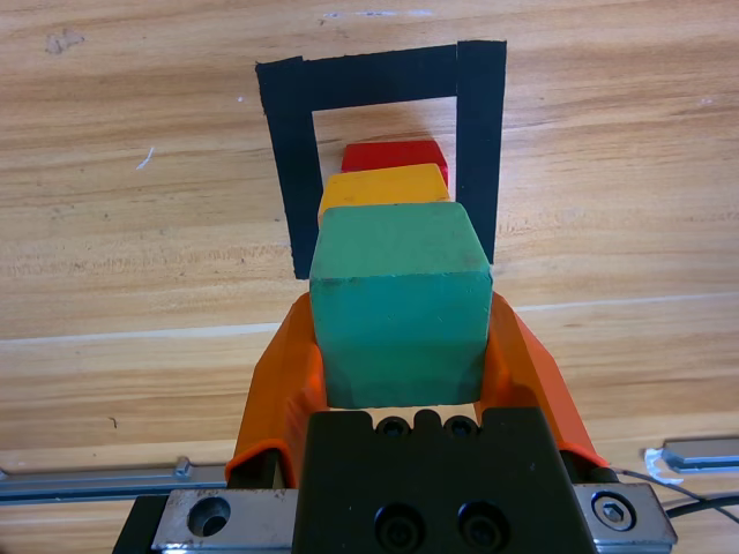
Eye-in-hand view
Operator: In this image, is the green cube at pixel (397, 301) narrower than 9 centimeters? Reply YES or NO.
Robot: YES
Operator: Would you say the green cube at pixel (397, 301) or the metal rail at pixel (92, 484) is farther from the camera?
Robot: metal rail
